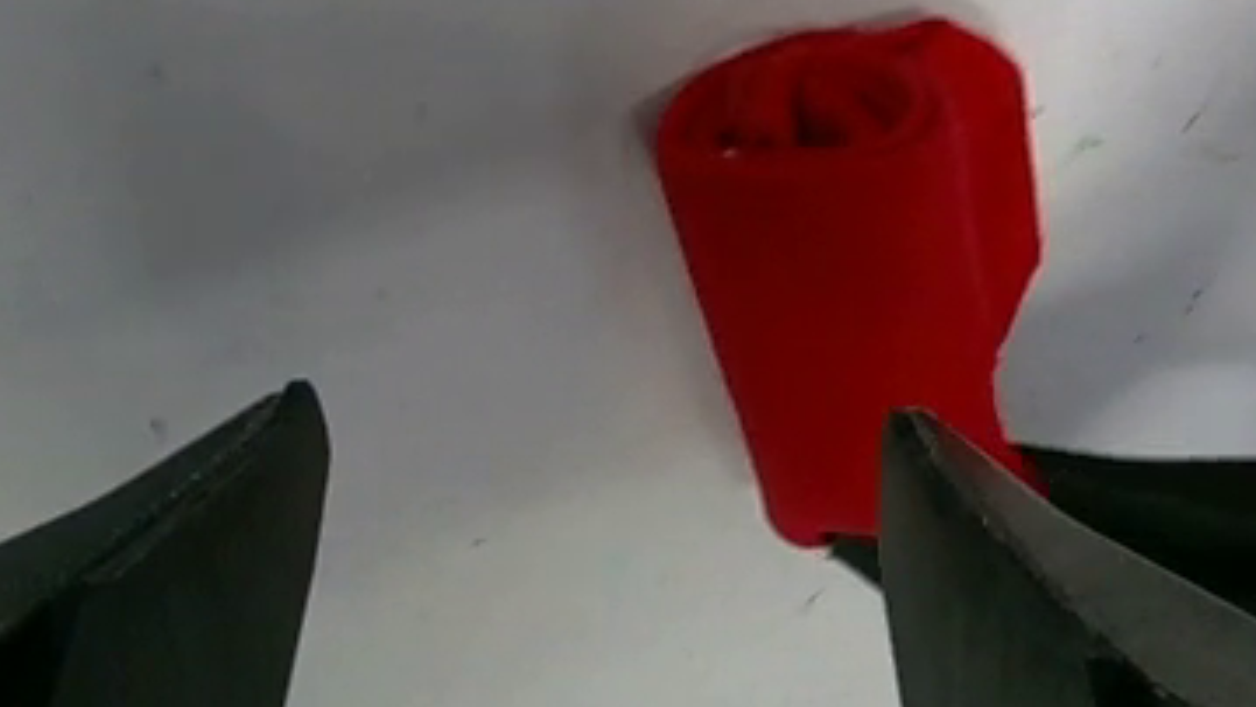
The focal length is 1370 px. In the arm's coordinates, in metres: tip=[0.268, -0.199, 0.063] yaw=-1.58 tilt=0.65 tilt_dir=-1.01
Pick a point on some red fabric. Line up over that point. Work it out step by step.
Red fabric: at (841, 169)
Going straight down, the gripper lands at: (400, 219)
Gap right in the image ≈ 0.051 m
Gap up in the image ≈ 0.007 m
Image right, in the arm's axes = (cos(yaw), sin(yaw)) = (cos(-1.58), sin(-1.58)) = (-0.009, -1.000)
Image up, in the arm's axes = (-sin(yaw), cos(yaw)) = (1.000, -0.009)
Move = gap right · image right + gap up · image up = 0.051 · (-0.009, -1.000) + 0.007 · (1.000, -0.009) = (0.007, -0.051) m
New position = tip + move = (0.268, -0.199) + (0.007, -0.051) = (0.275, -0.250) m
Length of the move = √(0.007² + (-0.051)²) = 0.051 m
Lined up already (within 0.02 m)? 0.051 ≥ 0.02, so no
